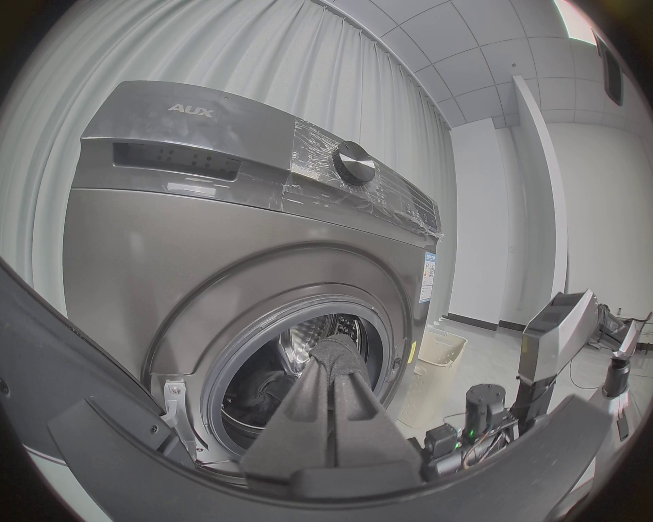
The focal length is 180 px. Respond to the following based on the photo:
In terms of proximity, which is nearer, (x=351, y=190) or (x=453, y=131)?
(x=351, y=190)

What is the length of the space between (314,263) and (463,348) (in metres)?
0.896

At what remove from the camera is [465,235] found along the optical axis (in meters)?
2.065

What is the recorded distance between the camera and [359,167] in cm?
20.3

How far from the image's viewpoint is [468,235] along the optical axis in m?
2.034

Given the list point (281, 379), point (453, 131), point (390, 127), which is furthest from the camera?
point (453, 131)

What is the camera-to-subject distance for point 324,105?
2.663 ft

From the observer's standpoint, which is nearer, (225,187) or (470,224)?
(225,187)

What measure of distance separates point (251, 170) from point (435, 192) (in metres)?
2.065

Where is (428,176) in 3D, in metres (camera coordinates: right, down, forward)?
(1.035, -0.853, 1.543)

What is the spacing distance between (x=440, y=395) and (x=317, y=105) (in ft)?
5.109

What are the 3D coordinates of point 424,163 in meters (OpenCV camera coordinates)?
(0.986, -0.964, 1.498)

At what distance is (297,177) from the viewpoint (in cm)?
17.0

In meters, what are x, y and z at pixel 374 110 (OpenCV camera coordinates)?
(0.361, -1.115, 1.049)

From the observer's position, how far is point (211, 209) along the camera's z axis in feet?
0.445

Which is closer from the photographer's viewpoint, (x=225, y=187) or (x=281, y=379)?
(x=225, y=187)

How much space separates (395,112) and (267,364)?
192.0cm

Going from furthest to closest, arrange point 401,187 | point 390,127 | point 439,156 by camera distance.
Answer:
1. point 439,156
2. point 390,127
3. point 401,187

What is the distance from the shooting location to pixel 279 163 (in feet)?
0.514

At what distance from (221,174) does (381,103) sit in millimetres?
1615

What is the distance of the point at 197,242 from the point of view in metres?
0.133

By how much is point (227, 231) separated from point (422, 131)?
2.218 m

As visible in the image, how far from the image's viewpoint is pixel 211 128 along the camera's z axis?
4.71 inches
